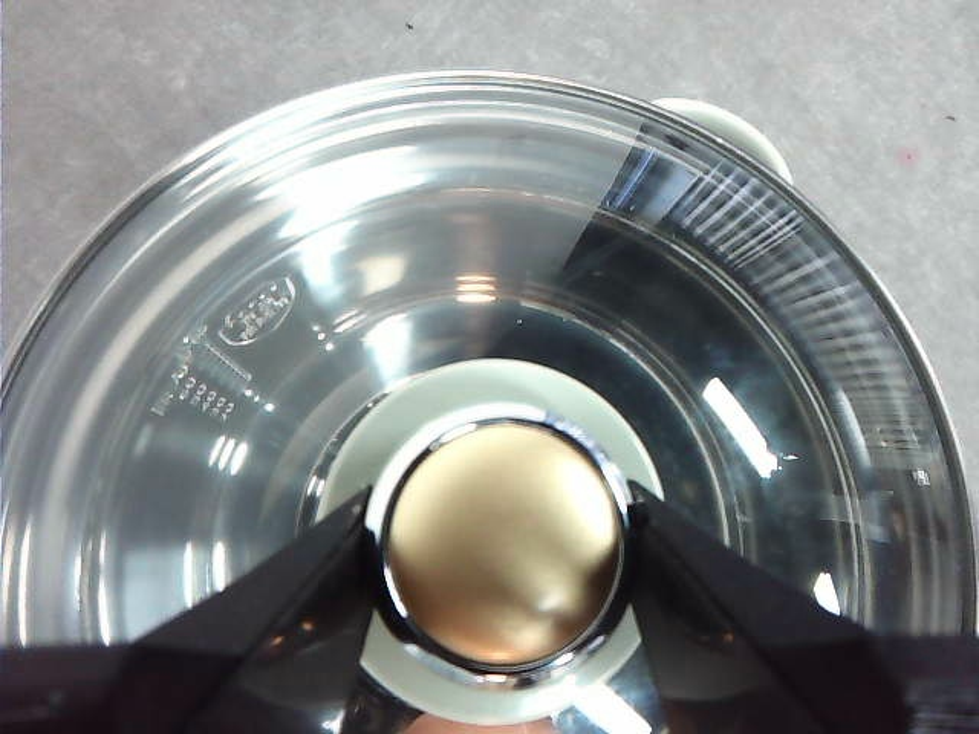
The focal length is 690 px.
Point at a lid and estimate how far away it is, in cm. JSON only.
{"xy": [395, 253], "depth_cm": 19.5}
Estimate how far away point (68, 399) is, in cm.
16.1
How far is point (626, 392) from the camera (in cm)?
20.0
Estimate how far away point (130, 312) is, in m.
0.167
